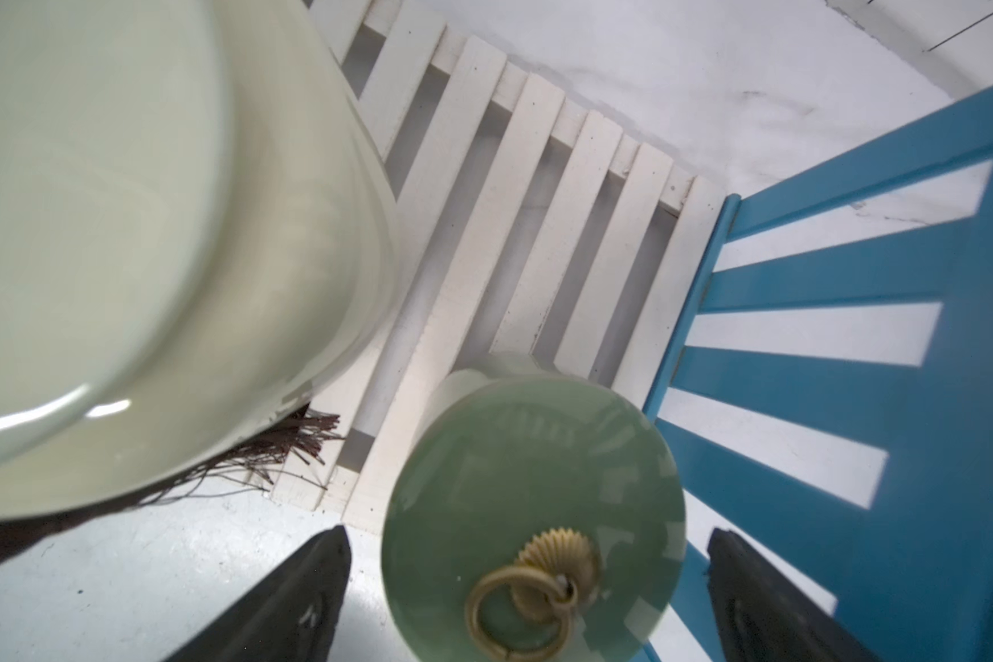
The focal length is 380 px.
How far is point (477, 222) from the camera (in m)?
0.178
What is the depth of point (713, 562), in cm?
9.4
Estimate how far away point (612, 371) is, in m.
0.202
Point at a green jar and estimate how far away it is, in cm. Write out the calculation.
Location: (536, 454)
Opposite edges: (387, 515), (684, 515)
Size in the image = 684 - 387 = 297 px
Physical size: about 7.1 cm
Distance = focal length * physical size / size in the image = 380 * 7.1 / 297 = 9.1 cm
